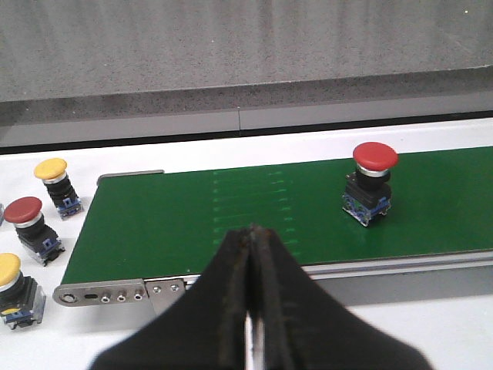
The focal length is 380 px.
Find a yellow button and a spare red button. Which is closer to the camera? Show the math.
Yellow button: pixel (55, 185), depth ≈ 46.7 cm
Spare red button: pixel (29, 227), depth ≈ 40.9 cm
Comparison: 40.9 < 46.7
Closer to the camera: spare red button
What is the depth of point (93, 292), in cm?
33.4
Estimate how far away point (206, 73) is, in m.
0.603
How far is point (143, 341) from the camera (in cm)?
6.2
